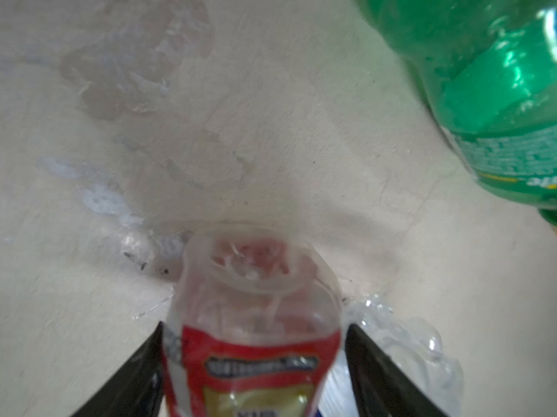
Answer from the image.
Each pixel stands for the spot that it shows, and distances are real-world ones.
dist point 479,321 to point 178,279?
That's roughly 20.6 centimeters.
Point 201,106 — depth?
Point 201,106 sits about 9.2 centimeters away.
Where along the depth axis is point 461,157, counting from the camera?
Maybe 11.1 centimeters.
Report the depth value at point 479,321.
Maybe 18.0 centimeters.
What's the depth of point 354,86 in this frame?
Maybe 10.6 centimeters.
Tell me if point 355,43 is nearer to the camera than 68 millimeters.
no
